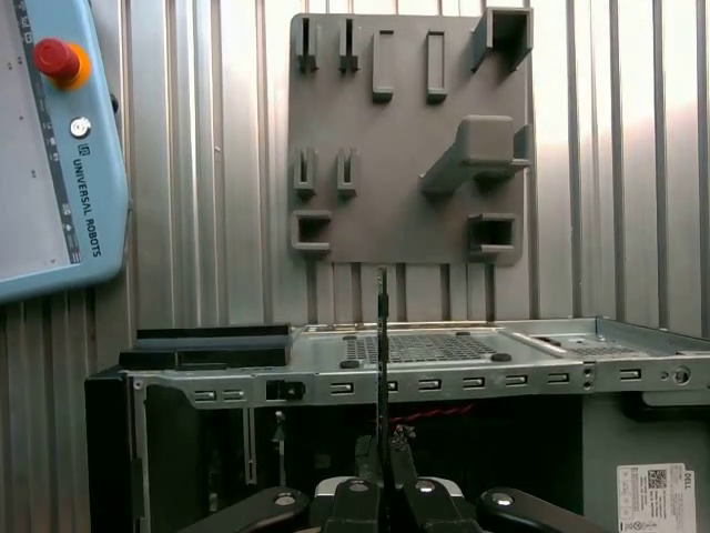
Prompt: Which is nearer to the camera, would you say: pixel (404, 359) or pixel (540, 436)?
Response: pixel (404, 359)

Prompt: Depth of pixel (124, 102) from the viewer in centimeters?
Response: 38.3cm

Prompt: From where this photo was taken, how far away is pixel (112, 289) in centimeters?
Response: 38.4cm

Prompt: Estimate depth: pixel (212, 60). I need it in centimeters.
Response: 38.4cm

Prompt: What's the depth of pixel (102, 365) in this frame in centimeters?
Response: 38.2cm

